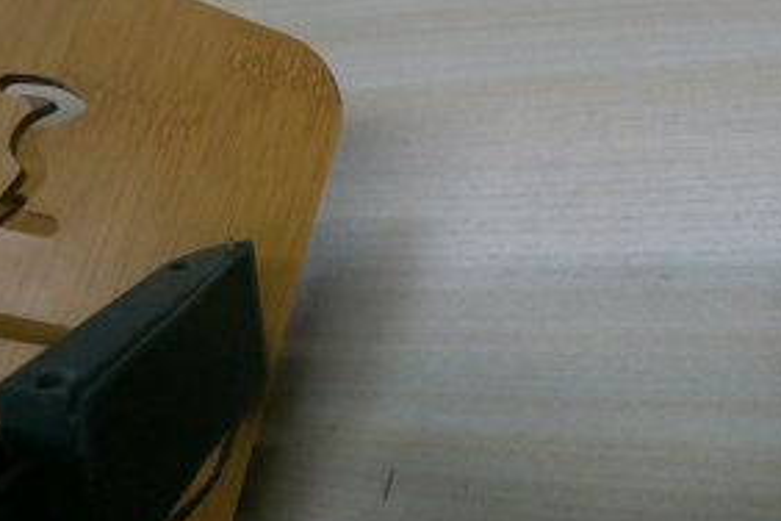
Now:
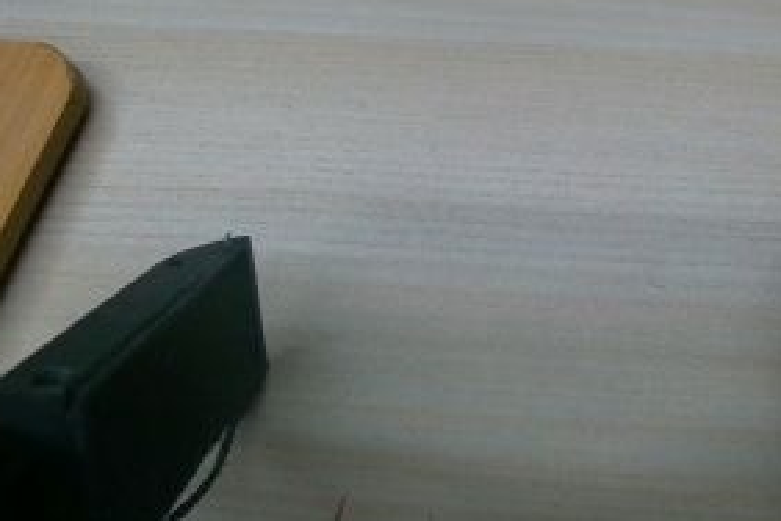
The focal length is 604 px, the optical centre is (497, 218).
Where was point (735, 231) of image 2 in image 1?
[742, 221]
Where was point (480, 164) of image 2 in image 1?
[506, 183]
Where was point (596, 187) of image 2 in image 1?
[610, 192]
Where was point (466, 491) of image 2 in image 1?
[496, 463]
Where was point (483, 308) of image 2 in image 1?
[509, 306]
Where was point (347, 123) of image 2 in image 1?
[393, 159]
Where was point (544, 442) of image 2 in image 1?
[564, 419]
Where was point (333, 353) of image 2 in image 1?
[383, 350]
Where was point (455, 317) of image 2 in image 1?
[485, 314]
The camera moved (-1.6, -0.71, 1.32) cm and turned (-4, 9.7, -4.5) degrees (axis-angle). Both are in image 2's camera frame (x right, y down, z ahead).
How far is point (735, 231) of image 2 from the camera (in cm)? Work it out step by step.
Same point in image 1: (742, 221)
Lens distortion: small
With the camera's turn undone = (742, 221) rotated by (4, -9.7, 4.5) degrees = (631, 194)
Disparity in x = 631 - 735 = -104 px
Pixels from centre = 631 - 497 = 134 px
Depth = (focal length × move right - pixels from centre × move ahead) / disparity = (604 × (-1.6) - 134 × 1.32) / (-104) = (-966.4 - 176.88) / (-104) = -1143.28 / (-104) = 11.0 cm
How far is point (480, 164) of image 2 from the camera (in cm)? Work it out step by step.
Same point in image 1: (506, 183)
Lens distortion: small
With the camera's turn undone = (506, 183) rotated by (4, -9.7, 4.5) degrees = (407, 137)
Disparity in x = 407 - 480 = -73 px
Pixels from centre = 407 - 497 = -90 px
Depth = (focal length × move right - pixels from centre × move ahead) / disparity = (604 × (-1.6) - (-90) × 1.32) / (-73) = (-966.4 - (-118.8)) / (-73) = -847.6 / (-73) = 11.6 cm
